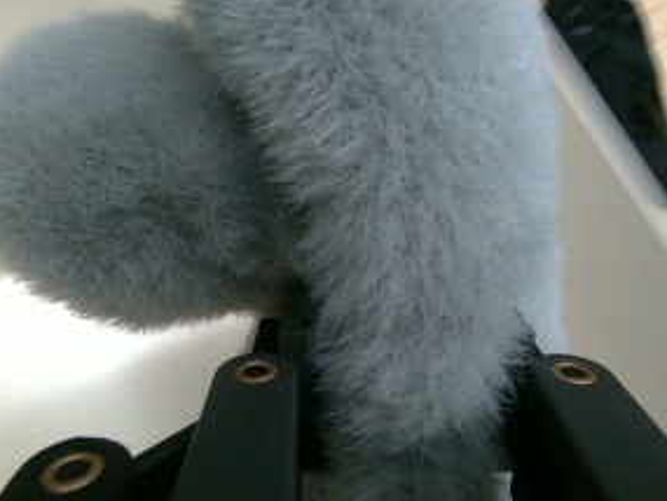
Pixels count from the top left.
> For this photo, is the point at (319,120) or the point at (560,66) closer to the camera?
the point at (319,120)
> For this photo, is the point at (633,153) or the point at (256,364) closer to the camera?
the point at (256,364)
> For this photo, is the point at (389,22) or the point at (73,321) closer to the camera?
the point at (389,22)
> how far away is the point at (408,443) from the camera in this shot
approx. 7.2cm
